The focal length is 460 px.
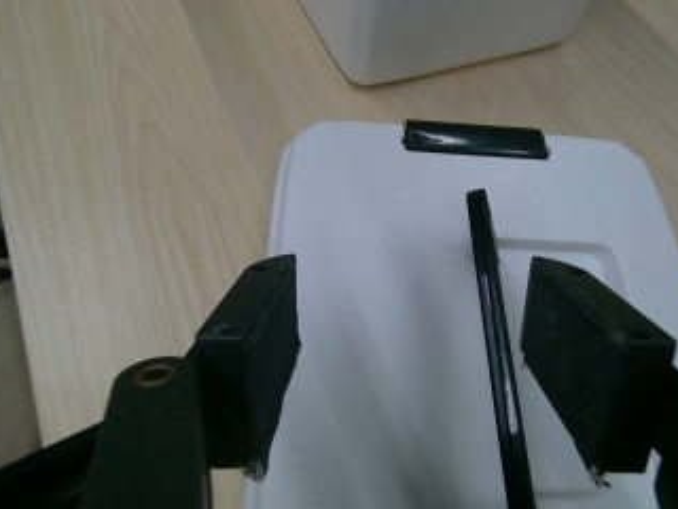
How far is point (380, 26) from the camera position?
0.731 feet

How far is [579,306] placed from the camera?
7.9 cm

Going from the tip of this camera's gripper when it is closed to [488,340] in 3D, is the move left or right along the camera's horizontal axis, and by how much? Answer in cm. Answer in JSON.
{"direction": "right", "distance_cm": 2.4}

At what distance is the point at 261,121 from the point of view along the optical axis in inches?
9.74

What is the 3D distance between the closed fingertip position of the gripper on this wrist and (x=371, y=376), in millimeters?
65

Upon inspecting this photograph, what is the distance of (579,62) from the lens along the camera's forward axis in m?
0.289

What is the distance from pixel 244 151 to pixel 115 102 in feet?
0.245

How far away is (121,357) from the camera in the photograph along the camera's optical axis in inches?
7.44

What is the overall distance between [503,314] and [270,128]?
0.541ft

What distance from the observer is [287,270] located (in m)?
0.097

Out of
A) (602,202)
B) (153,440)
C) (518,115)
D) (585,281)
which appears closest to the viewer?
(153,440)

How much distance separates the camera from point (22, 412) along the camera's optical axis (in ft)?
0.842

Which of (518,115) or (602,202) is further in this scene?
(518,115)

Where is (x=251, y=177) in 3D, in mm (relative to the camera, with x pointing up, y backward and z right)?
(38, -231, -43)

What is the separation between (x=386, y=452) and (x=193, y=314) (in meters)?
0.098

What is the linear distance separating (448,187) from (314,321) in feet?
0.276

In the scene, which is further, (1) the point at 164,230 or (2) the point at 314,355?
(1) the point at 164,230

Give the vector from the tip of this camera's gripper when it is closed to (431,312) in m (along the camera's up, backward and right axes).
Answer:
(-0.016, -0.064, 0.020)

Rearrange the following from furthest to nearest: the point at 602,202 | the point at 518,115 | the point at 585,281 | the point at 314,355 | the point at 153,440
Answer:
the point at 518,115 > the point at 602,202 > the point at 314,355 > the point at 585,281 > the point at 153,440

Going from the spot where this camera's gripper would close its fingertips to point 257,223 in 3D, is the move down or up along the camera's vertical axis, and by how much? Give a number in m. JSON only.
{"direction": "up", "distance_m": 0.021}

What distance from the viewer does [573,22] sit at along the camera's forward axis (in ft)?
0.906

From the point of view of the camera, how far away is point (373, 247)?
18.7cm

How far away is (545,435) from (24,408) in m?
0.263

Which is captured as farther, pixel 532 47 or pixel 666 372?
pixel 532 47

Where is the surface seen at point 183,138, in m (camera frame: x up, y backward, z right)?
(0.059, -0.239, -0.079)

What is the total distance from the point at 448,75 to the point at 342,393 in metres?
0.203

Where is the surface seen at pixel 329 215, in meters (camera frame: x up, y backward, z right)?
(0.016, -0.193, -0.004)
